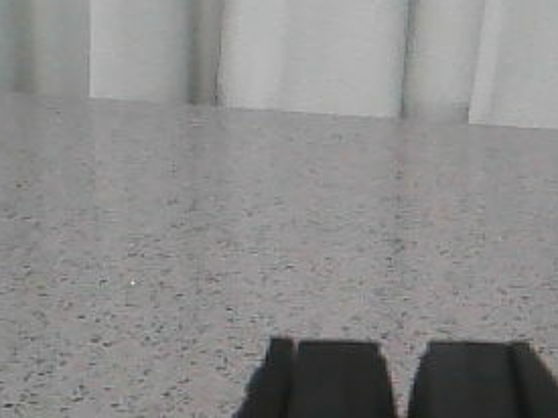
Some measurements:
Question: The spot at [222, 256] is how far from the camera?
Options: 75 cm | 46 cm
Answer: 46 cm

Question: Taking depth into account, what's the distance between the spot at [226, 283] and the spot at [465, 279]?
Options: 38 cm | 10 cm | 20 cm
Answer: 10 cm

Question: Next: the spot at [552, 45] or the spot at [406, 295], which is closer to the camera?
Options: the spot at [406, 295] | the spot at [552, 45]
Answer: the spot at [406, 295]

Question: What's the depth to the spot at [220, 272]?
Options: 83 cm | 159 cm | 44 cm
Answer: 44 cm

